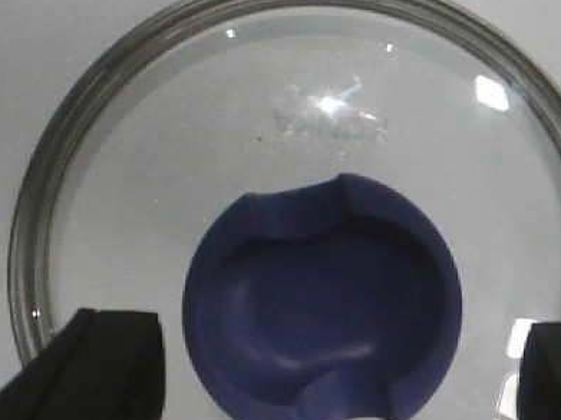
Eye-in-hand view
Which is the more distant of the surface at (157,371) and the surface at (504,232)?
The surface at (504,232)
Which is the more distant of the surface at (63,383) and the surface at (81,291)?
The surface at (81,291)
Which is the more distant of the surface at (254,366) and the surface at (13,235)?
The surface at (13,235)
